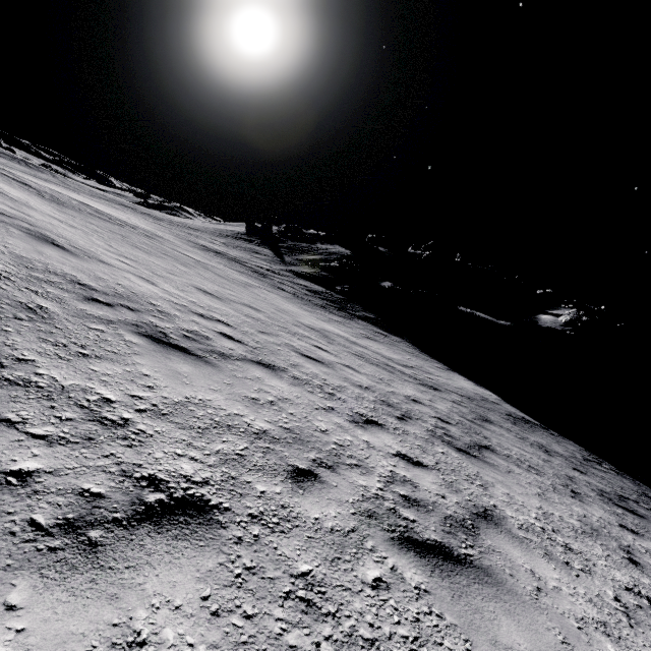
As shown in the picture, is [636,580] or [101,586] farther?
[636,580]

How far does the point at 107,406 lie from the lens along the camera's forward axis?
276cm

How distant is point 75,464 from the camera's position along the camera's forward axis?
6.75 feet

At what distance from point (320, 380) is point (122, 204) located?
1690 inches

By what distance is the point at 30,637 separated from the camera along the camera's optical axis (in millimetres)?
1239

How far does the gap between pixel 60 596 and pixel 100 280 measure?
5794mm

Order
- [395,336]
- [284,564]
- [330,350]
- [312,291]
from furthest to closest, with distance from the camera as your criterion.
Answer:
[312,291], [395,336], [330,350], [284,564]

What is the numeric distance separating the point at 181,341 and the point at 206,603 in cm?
407

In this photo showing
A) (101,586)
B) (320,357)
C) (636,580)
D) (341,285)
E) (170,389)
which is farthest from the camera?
(341,285)

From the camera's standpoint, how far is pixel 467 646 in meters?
2.14

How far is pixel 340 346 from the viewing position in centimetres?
1278

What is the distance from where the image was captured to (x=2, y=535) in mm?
1498

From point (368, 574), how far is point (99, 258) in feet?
26.5

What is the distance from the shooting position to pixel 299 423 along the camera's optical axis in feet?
14.1

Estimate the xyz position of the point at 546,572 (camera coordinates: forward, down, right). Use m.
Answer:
(3.60, 2.73, 2.45)

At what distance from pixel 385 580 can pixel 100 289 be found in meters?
5.83

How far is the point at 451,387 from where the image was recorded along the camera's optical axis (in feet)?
50.3

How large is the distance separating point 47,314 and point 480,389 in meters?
18.3

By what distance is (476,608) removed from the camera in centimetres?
254

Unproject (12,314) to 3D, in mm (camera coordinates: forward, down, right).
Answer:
(3439, -113, -3305)

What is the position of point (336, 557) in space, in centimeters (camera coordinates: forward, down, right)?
(237, 169, 8)

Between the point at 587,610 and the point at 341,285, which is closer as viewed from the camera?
the point at 587,610

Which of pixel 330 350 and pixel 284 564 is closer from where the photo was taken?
pixel 284 564
